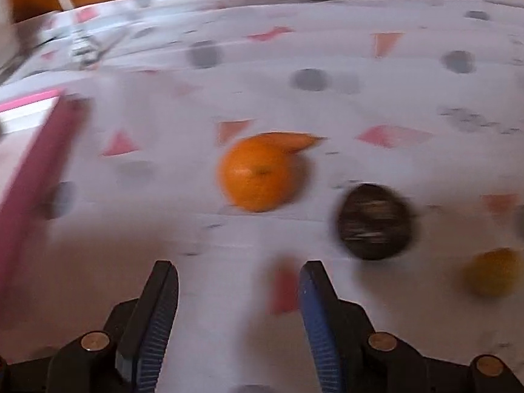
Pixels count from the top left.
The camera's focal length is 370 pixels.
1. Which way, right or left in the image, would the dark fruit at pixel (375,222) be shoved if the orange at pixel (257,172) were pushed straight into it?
right
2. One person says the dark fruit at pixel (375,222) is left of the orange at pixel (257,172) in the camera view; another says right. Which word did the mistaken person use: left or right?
left
